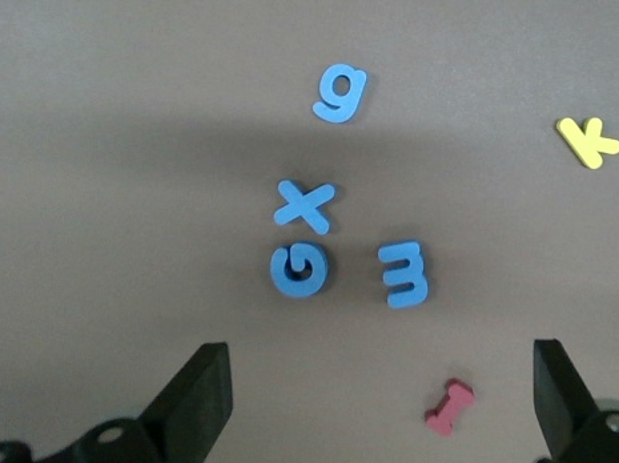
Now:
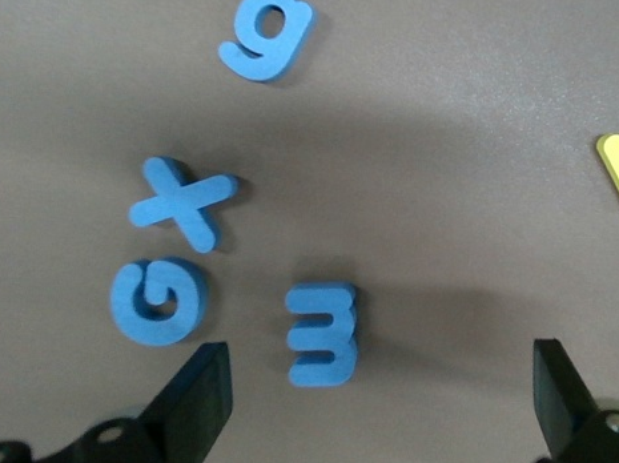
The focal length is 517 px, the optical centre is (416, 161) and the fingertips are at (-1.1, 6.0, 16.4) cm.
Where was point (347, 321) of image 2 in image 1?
[418, 262]
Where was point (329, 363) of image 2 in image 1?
[412, 290]
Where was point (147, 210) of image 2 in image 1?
[284, 214]
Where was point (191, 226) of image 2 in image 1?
[312, 219]
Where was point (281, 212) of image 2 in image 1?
[366, 202]
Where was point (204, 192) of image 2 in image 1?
[317, 197]
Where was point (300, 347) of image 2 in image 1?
[391, 283]
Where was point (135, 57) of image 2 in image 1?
[260, 120]
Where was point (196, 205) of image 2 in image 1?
[313, 206]
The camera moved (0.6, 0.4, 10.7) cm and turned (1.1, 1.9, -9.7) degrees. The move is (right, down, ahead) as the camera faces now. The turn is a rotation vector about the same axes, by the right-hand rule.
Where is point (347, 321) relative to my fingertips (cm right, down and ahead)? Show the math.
Match in image 1: (418, 262)
Lens distortion: small
Corrected for the turn = (418, 262) rotated by (-1.1, -1.9, 9.7) degrees = (383, 270)
Disparity in y = 270 - 321 = -51 px
Pixels from centre = 270 - 161 = 109 px
Depth = (focal length * move down - pixels from centre * move ahead) / disparity = (517 * 0.4 - 109 * 10.7) / (-51) = (206.8 - 1166.3) / (-51) = -959.5 / (-51) = 18.8 cm
Right of the camera = (x - centre x) * depth / focal length = (347 - 416) * 18.8 / 517 = -2.5 cm
Down from the camera = (y - centre y) * depth / focal length = (321 - 161) * 18.8 / 517 = 5.8 cm
From the fingertips = (right, down, depth) - fingertips = (-2.5, 5.8, 18.8) - (-1.1, 6.0, 16.4) = (-1.4, -0.2, 2.4) cm
Between the fingers? no
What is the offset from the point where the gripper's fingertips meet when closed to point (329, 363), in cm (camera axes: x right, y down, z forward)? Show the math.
Match in image 1: (412, 290)
Lens distortion: small
Corrected for the turn = (412, 290) rotated by (-1.1, -1.9, 9.7) degrees = (372, 297)
Disparity in y = 297 - 363 = -66 px
Pixels from centre = 297 - 161 = 136 px
Depth = (focal length * move down - pixels from centre * move ahead) / disparity = (517 * 0.4 - 136 * 10.7) / (-66) = (206.8 - 1455.2) / (-66) = -1248.4 / (-66) = 18.9 cm
Right of the camera = (x - centre x) * depth / focal length = (329 - 416) * 18.9 / 517 = -3.2 cm
Down from the camera = (y - centre y) * depth / focal length = (363 - 161) * 18.9 / 517 = 7.4 cm
From the fingertips = (right, down, depth) - fingertips = (-3.2, 7.4, 18.9) - (-1.1, 6.0, 16.4) = (-2.1, 1.4, 2.5) cm
Between the fingers? no
